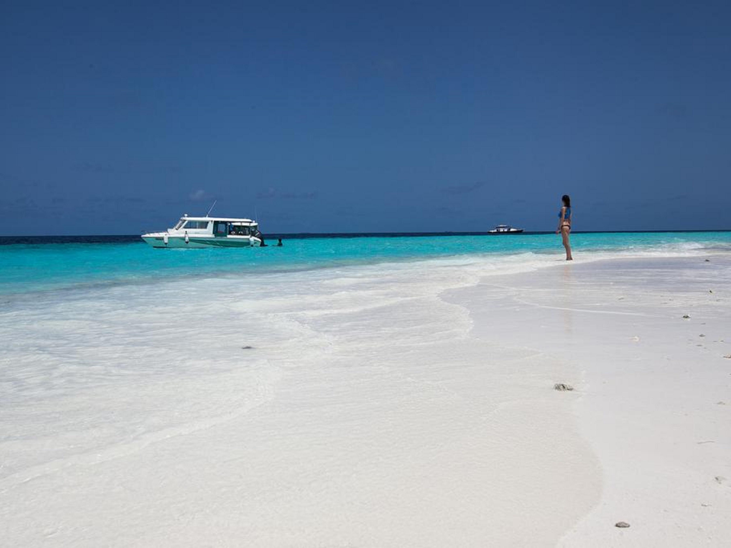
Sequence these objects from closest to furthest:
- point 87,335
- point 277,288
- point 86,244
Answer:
point 87,335
point 277,288
point 86,244

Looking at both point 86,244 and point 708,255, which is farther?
point 86,244

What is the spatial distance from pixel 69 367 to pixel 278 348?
1.85m

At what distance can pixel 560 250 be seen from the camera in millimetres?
33395

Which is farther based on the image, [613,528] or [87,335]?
[87,335]

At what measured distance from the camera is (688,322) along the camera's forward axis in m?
6.23

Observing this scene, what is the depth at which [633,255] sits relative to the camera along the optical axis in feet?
80.3

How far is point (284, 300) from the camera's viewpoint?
9658 millimetres

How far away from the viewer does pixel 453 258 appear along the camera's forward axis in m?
26.3

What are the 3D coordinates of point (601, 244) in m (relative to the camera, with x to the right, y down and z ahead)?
(20.50, -2.55, 46.12)

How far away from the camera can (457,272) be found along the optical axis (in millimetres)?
16110

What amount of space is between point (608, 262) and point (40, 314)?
56.6 ft

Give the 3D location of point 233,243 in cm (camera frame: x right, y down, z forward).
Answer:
(-1074, -247, 4347)

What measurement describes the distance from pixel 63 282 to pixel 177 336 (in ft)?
38.2

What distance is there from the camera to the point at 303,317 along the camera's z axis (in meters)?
7.49

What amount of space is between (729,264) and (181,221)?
123ft

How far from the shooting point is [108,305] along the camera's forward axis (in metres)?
9.63

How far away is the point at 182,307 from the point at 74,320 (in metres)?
1.63

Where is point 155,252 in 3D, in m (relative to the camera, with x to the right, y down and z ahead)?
(-15.48, -1.56, 39.52)

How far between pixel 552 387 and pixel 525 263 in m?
16.4

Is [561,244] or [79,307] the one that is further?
[561,244]

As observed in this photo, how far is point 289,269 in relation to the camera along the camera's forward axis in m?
20.1

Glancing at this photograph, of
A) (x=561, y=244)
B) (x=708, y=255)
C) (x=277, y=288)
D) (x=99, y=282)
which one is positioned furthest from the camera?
(x=561, y=244)
